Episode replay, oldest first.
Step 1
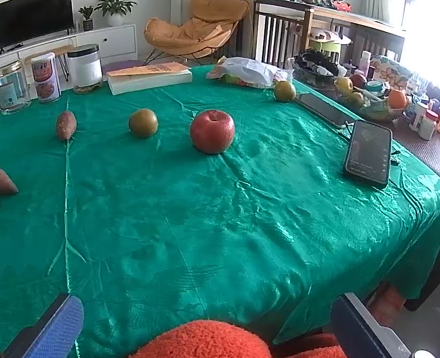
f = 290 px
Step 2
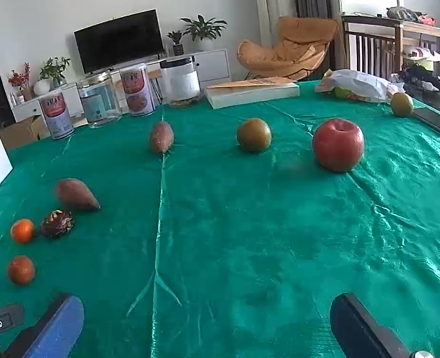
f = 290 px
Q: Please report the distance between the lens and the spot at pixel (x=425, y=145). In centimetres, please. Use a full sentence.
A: From where the picture was taken, the spot at pixel (x=425, y=145) is about 39.8 cm away.
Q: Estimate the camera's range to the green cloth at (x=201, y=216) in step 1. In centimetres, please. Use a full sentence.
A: The depth of the green cloth at (x=201, y=216) in step 1 is 34.6 cm.
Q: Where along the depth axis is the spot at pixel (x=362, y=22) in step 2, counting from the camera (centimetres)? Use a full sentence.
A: Relative to the camera, the spot at pixel (x=362, y=22) in step 2 sits at a depth of 192.3 cm.
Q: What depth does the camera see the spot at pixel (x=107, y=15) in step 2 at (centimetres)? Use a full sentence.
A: In camera coordinates, the spot at pixel (x=107, y=15) in step 2 has a depth of 255.9 cm.
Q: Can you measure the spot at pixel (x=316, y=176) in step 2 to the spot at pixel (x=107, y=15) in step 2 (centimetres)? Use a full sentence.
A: The real-world distance between the spot at pixel (x=316, y=176) in step 2 and the spot at pixel (x=107, y=15) in step 2 is approximately 307.9 cm.
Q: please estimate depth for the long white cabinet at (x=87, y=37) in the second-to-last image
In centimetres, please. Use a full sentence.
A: Along the camera's viewing axis, the long white cabinet at (x=87, y=37) in the second-to-last image is 247.2 cm out.
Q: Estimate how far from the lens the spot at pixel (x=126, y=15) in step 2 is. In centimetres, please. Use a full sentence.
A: The spot at pixel (x=126, y=15) in step 2 has a depth from the camera of 260.3 cm.
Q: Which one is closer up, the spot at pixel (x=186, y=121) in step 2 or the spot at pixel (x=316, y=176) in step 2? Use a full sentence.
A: For the spot at pixel (x=186, y=121) in step 2 versus the spot at pixel (x=316, y=176) in step 2, closer to the camera is the spot at pixel (x=316, y=176) in step 2.
